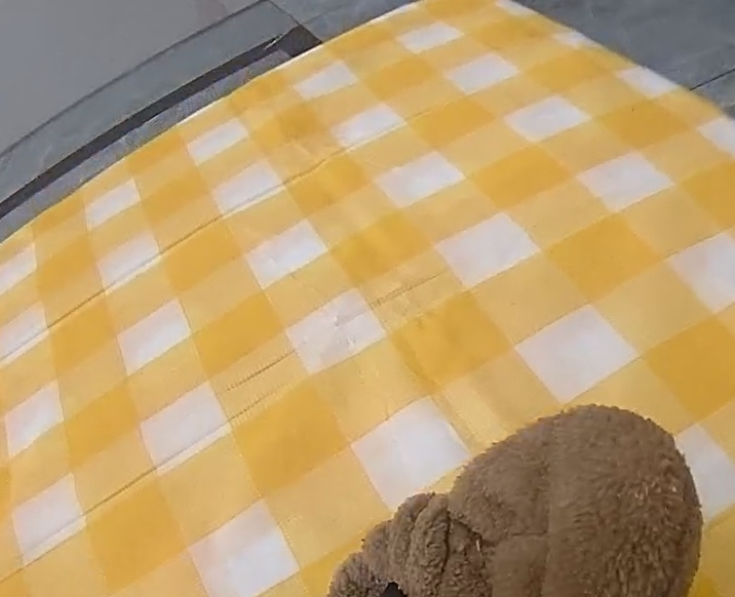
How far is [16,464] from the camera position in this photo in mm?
267

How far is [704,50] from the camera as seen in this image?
997 millimetres

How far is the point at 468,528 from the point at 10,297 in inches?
11.54

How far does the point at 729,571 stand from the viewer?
6.68 inches

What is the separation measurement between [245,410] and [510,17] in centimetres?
24.8

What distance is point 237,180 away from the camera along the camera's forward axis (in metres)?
0.339

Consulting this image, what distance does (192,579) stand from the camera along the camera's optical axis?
21.5cm

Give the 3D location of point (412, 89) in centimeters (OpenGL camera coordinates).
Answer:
(1.8, 9.6, -34.7)

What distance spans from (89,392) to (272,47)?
1.132 metres

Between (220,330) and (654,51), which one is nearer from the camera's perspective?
(220,330)

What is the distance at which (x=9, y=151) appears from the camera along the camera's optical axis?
1.383 m

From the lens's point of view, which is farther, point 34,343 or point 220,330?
point 34,343

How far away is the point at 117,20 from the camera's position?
4.432 ft

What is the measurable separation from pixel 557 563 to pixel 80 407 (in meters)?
0.219

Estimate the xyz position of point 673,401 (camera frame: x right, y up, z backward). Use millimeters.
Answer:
(87, -28, -206)

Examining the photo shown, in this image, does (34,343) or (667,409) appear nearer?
(667,409)

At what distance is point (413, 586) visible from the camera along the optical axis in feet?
0.381
